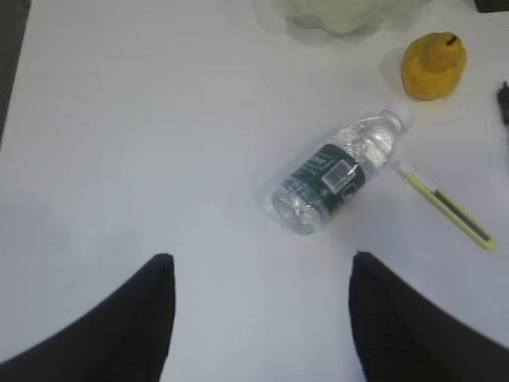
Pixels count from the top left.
<question>Is the yellow pear or the bottle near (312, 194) located closer to the gripper's fingertips?</question>
<answer>the bottle</answer>
<question>Looking across the image horizontally, which side of the gripper fingers is the cap near (400, 113) on?</question>
<answer>right</answer>
<question>Tell me if the cap near (400, 113) is up or down from the bottle in this photo.</question>
<answer>up</answer>
<question>Is advancing the gripper 10 inches too little to take its fingertips up to the cap near (400, 113)? True or false?</question>
<answer>true</answer>
